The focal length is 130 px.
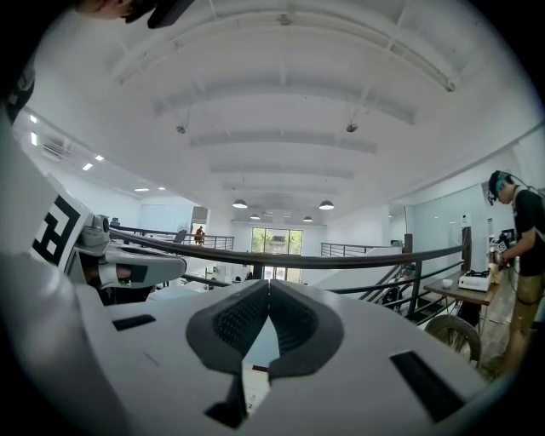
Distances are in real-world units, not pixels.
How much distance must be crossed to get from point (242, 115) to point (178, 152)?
240.4cm

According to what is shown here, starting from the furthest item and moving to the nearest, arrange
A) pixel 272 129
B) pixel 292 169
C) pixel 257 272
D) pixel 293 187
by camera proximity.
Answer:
pixel 293 187, pixel 292 169, pixel 272 129, pixel 257 272

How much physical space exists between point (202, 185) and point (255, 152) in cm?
260.3

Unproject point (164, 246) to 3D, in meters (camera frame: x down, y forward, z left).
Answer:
(0.249, 0.840, 0.867)

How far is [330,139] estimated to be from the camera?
3.105 metres

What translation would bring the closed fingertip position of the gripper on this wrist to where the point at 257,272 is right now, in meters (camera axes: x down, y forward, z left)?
(0.323, 0.690, 0.092)

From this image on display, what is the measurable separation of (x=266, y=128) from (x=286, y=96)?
1.072m

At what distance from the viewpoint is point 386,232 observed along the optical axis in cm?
314.0

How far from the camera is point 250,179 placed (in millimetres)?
5309

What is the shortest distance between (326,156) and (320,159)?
0.251m

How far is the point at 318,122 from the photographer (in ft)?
8.582

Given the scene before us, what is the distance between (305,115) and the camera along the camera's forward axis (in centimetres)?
247.6

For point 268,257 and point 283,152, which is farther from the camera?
point 283,152

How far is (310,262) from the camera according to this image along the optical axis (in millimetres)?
773

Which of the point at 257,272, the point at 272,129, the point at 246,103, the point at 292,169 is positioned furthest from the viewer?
the point at 292,169

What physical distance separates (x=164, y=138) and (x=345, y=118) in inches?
188.90

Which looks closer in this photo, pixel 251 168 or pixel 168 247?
pixel 168 247

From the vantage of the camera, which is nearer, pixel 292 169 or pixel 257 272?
pixel 257 272

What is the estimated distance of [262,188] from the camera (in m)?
5.694

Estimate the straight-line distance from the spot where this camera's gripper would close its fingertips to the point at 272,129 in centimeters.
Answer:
376.8

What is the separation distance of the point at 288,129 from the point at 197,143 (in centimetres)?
274.4

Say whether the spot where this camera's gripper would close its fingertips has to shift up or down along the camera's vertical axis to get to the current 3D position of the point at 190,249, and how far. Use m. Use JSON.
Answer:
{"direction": "down", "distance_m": 0.200}

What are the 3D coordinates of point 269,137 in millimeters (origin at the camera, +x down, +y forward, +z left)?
(-2203, 3295, 88)

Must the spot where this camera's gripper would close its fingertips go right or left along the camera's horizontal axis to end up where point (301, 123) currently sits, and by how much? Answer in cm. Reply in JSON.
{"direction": "right", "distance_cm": 70.7}

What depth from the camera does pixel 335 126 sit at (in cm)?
262.9

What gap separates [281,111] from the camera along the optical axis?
2.430 m

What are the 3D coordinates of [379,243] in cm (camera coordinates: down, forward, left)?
(88.8, 328.9, -333.3)
